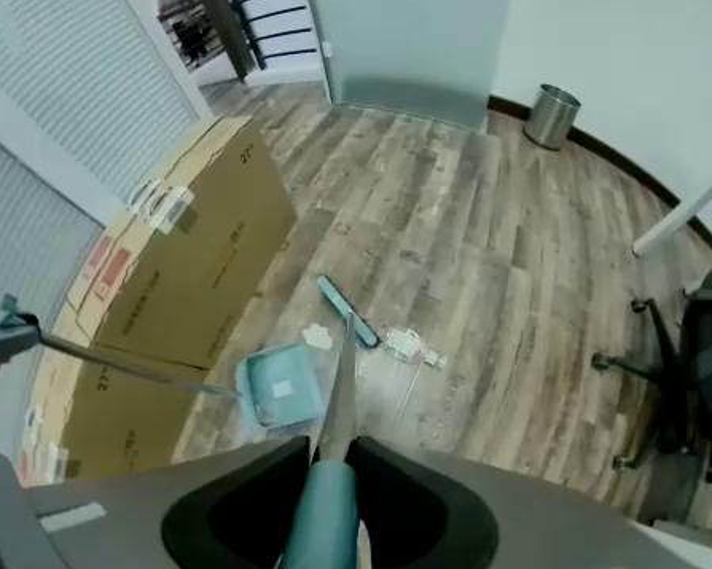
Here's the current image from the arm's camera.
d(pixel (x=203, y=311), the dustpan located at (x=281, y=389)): 335 millimeters
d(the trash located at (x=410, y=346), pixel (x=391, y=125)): 1178 millimeters
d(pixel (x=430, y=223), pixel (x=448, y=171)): 334 millimeters
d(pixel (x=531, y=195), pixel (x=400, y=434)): 1121 millimeters
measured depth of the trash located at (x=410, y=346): 707 millimeters
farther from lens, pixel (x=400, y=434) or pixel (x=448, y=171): pixel (x=448, y=171)
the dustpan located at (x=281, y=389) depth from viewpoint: 664 millimeters
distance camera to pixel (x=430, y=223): 904 millimeters
